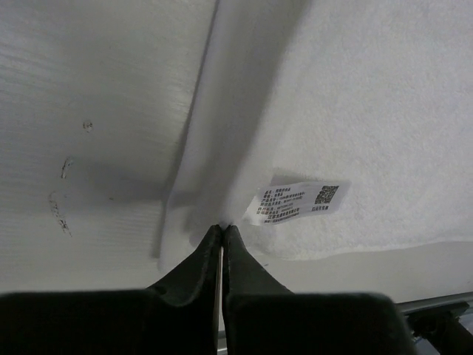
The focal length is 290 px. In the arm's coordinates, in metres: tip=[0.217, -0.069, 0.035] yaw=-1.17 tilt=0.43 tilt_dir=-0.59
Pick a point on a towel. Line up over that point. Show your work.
Towel: at (337, 90)
Where the gripper would land: (214, 206)
Gap right in the image ~ 0.071 m
Gap up in the image ~ 0.057 m
Image right, in the arm's axes = (cos(yaw), sin(yaw)) = (cos(-1.17), sin(-1.17)) = (0.390, -0.921)
Image up, in the arm's axes = (-sin(yaw), cos(yaw)) = (0.921, 0.390)
Move = gap right * image right + gap up * image up = 0.071 * (0.390, -0.921) + 0.057 * (0.921, 0.390) = (0.080, -0.043) m
Target = tip + move = (0.217, -0.069) + (0.080, -0.043) = (0.297, -0.112) m
Length of the move = sqrt(0.080**2 + (-0.043)**2) = 0.091 m
Lined up before the move (within 0.02 m)? 0.091 >= 0.02, so no
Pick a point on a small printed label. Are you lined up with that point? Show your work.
Small printed label: at (276, 205)
Where the gripper would land: (214, 206)
Gap right in the image ~ 0.039 m
Gap up in the image ~ -0.010 m
Image right, in the arm's axes = (cos(yaw), sin(yaw)) = (cos(-1.17), sin(-1.17)) = (0.390, -0.921)
Image up, in the arm's axes = (-sin(yaw), cos(yaw)) = (0.921, 0.390)
Move = gap right * image right + gap up * image up = 0.039 * (0.390, -0.921) + (-0.010) * (0.921, 0.390) = (0.006, -0.040) m
Target = tip + move = (0.217, -0.069) + (0.006, -0.040) = (0.223, -0.109) m
Length of the move = sqrt(0.006**2 + (-0.040)**2) = 0.040 m
Lined up (within 0.02 m)? 0.040 >= 0.02, so no
